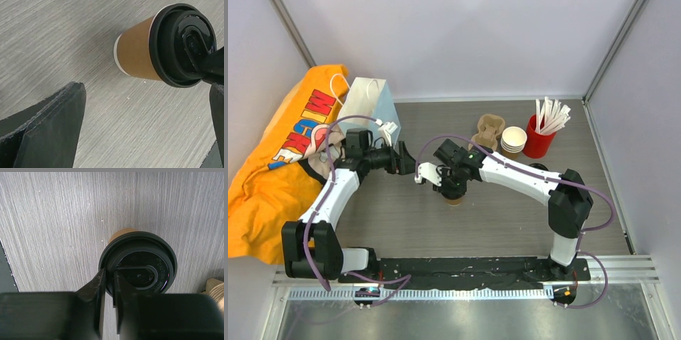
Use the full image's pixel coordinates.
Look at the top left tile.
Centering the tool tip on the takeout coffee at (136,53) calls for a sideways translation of 1.3 cm left.
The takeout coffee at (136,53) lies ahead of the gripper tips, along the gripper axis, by 10.0 cm.
